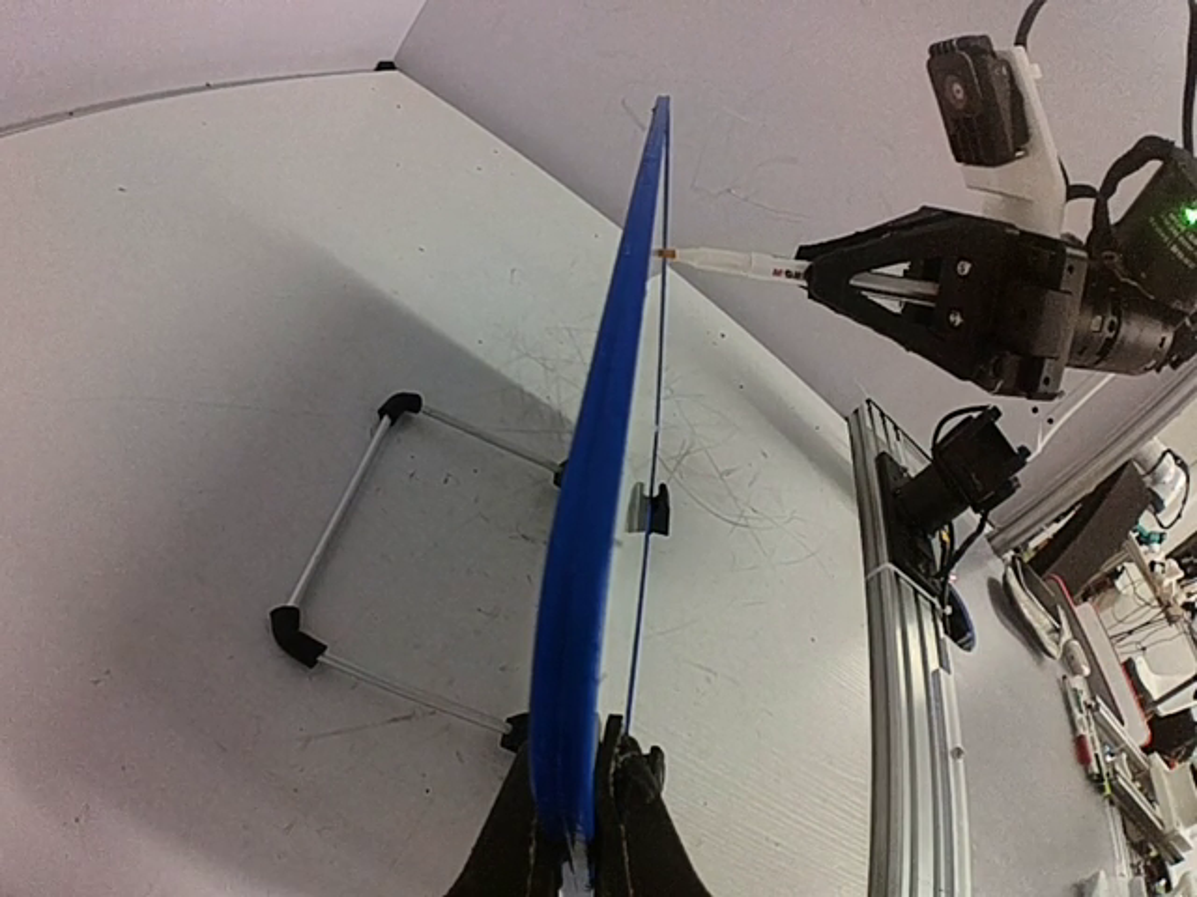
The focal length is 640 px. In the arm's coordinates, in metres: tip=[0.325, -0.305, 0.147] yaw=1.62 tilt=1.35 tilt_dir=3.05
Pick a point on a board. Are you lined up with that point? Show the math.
Board: at (603, 468)
Where the gripper would land, going straight down: (357, 865)
Error right in the picture ≈ -0.028 m (measured parallel to the ground, though from here the point appears right of the landing spot)
Error up in the picture ≈ 0.009 m
Picture right, in the arm's axes = (cos(yaw), sin(yaw)) = (cos(1.62), sin(1.62)) = (-0.049, 0.999)
Picture up, in the arm's axes = (-sin(yaw), cos(yaw)) = (-0.999, -0.049)
Move = error right × picture right + error up × picture up = -0.028 × (-0.049, 0.999) + 0.009 × (-0.999, -0.049) = (-0.008, -0.028) m
New position = tip + move = (0.325, -0.305) + (-0.008, -0.028) = (0.317, -0.333) m
Distance to move = √((-0.008)² + (-0.028)²) = 0.029 m
Lined up (within 0.02 m)? 0.029 ≥ 0.02, so no
